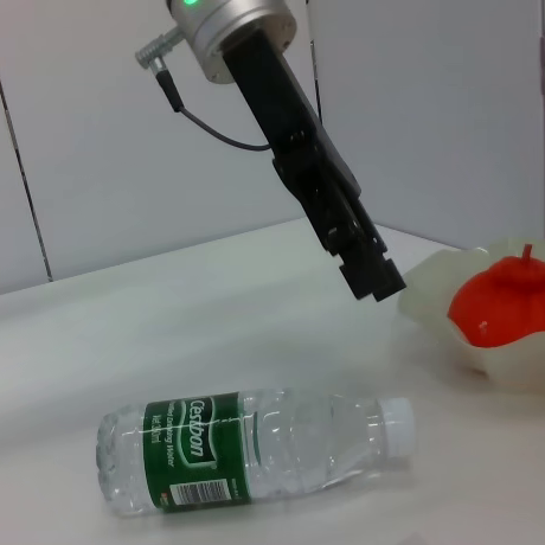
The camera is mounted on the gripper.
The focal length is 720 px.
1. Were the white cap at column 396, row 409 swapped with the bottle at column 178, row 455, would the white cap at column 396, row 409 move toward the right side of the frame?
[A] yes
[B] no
B
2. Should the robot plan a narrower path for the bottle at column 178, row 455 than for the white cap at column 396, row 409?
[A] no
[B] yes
A
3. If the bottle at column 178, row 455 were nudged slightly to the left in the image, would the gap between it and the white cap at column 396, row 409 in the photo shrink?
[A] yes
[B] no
B
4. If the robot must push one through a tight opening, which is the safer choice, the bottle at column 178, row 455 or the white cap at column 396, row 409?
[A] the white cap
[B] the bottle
A
